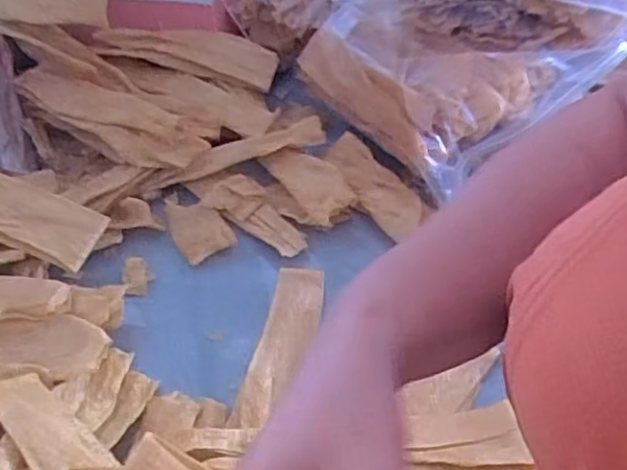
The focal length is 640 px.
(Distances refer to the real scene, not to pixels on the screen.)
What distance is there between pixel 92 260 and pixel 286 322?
292 mm

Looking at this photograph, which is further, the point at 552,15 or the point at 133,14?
the point at 133,14

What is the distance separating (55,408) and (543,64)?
2.354ft

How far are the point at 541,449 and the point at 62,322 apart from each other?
2.062 ft

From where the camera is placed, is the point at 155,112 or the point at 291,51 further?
the point at 291,51

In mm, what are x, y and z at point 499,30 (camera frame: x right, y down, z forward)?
(246, -271, 855)

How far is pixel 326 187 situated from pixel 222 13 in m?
0.39

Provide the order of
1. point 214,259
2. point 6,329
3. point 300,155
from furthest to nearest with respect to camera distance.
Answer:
point 300,155 > point 214,259 > point 6,329

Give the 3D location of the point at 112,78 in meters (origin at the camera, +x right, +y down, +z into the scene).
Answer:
(-0.324, -0.253, 1.031)

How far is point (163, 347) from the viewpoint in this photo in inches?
29.97

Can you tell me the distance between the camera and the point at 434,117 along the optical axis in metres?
0.80

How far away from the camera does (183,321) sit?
795 millimetres

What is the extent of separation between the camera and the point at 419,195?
2.915 feet

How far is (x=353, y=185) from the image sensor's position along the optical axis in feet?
2.97

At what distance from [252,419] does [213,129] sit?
1.561 feet

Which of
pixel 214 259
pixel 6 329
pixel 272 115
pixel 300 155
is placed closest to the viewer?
pixel 6 329

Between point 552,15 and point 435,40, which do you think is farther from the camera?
point 435,40

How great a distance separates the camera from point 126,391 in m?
0.70

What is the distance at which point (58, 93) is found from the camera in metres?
0.97

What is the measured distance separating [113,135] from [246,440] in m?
0.51

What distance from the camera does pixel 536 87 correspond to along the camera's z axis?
0.85 meters

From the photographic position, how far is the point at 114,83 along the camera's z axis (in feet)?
3.38

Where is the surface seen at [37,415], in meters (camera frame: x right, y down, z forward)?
(-0.263, 0.171, 0.609)
